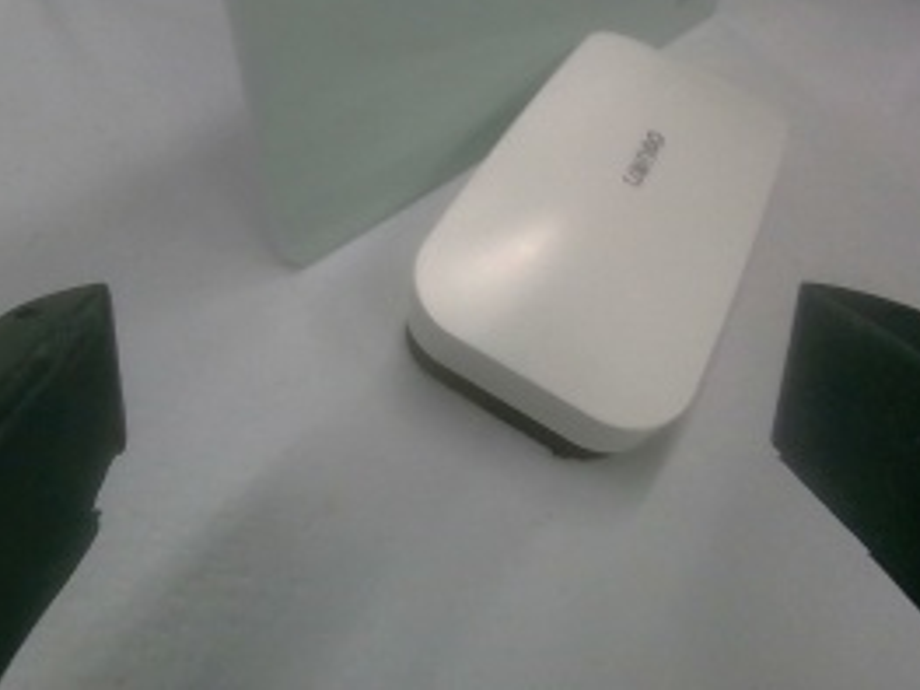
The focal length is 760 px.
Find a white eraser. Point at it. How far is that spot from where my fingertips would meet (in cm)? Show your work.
Where the fingertips would meet: pixel (435, 320), depth ≈ 11.4 cm
White eraser: pixel (606, 232), depth ≈ 17.0 cm
Forward = object depth − fingertip depth = 17.0 − 11.4 = 5.6 cm
Right of the fingertips ≈ 4.3 cm
Down from the fingertips ≈ -1.6 cm
Total distance = √(forward² + right² + down²) = √(5.6² + 4.3² + (-1.6)²) = 7.2 cm
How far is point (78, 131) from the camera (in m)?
0.20
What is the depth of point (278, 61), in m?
0.15
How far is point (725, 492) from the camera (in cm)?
16.5
